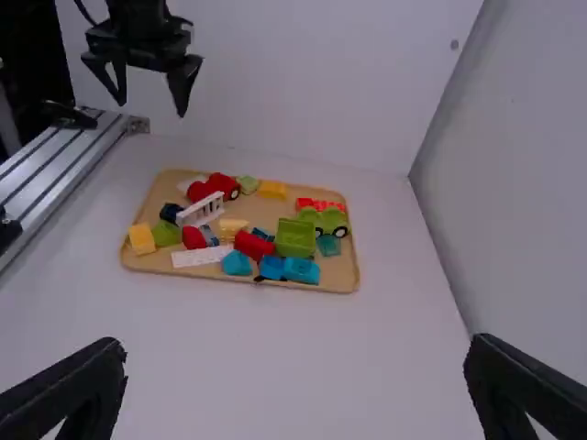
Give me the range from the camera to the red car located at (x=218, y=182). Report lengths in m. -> Roughly 0.677 meters
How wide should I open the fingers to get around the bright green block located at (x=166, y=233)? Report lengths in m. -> Roughly 0.042 meters
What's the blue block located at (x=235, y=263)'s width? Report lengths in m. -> Roughly 0.042 meters
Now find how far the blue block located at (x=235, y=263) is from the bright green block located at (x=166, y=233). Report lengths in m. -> Roughly 0.122 meters
